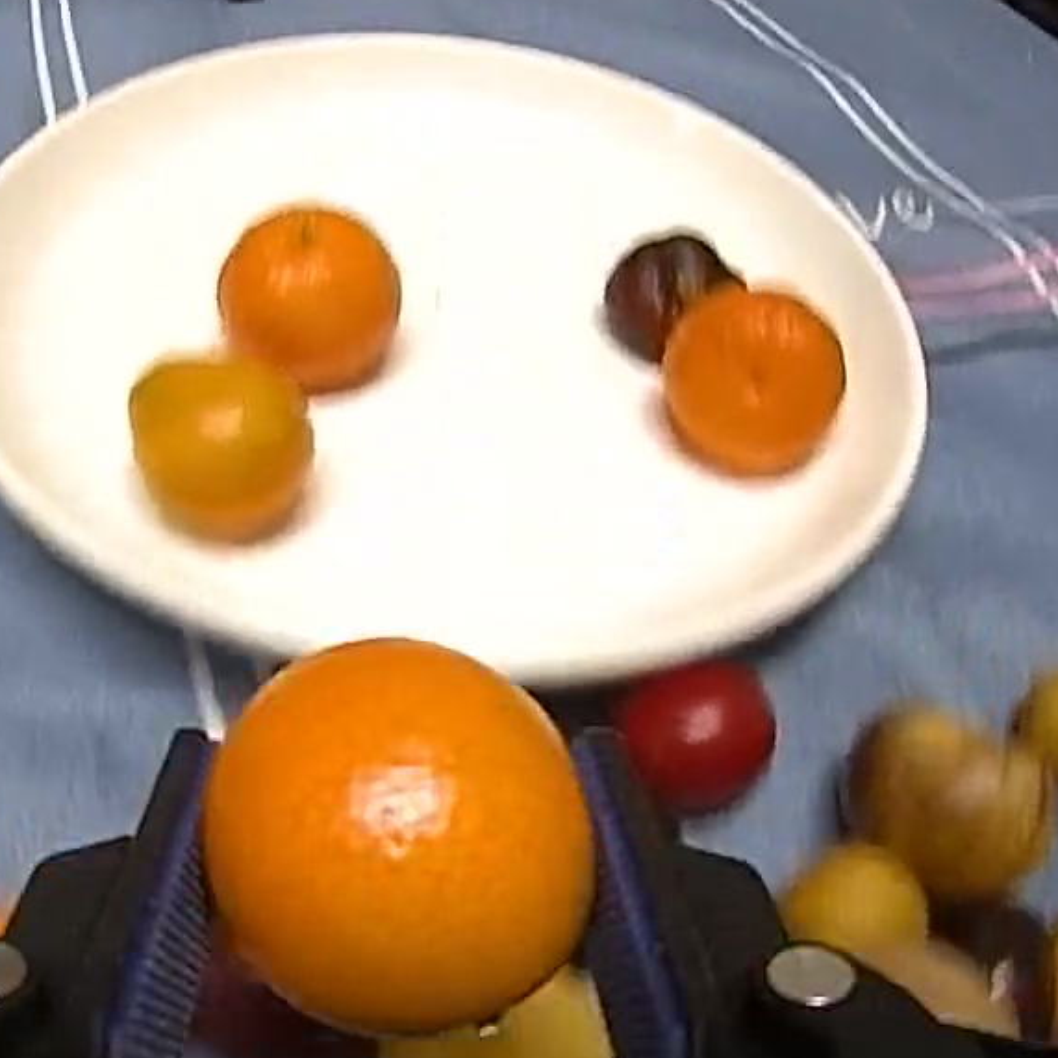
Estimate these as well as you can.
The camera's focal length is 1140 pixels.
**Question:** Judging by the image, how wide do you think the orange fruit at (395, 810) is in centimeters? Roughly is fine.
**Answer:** Around 3 cm.

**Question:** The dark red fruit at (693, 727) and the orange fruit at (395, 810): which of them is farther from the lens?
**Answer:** The dark red fruit.

